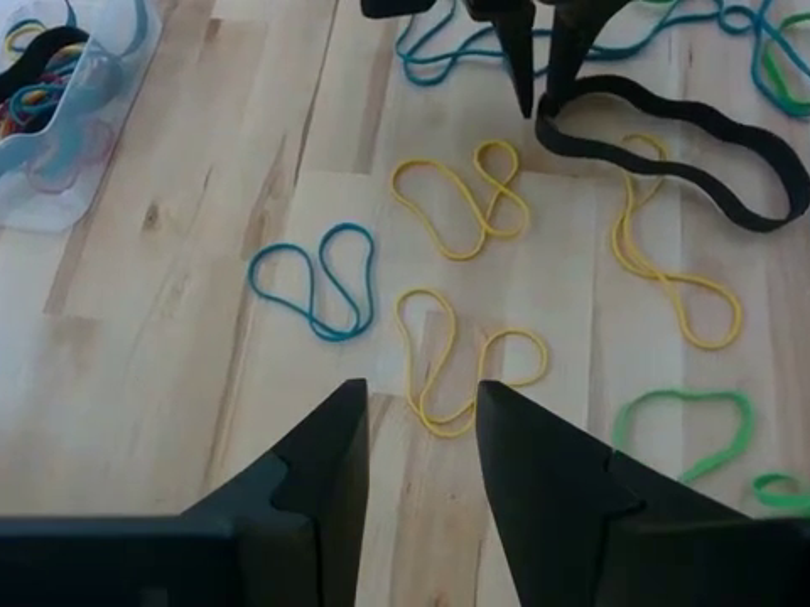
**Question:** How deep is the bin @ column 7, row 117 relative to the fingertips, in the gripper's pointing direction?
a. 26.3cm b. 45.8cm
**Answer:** a

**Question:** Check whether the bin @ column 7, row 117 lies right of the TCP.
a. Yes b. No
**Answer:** b

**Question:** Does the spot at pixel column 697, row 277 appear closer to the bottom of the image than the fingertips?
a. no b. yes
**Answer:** a

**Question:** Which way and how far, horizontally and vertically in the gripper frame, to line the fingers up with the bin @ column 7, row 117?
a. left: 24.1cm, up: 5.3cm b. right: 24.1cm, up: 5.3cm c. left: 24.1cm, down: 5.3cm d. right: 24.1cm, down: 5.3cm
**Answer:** a

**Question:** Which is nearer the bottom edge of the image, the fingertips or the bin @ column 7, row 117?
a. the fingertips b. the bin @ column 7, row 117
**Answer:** a

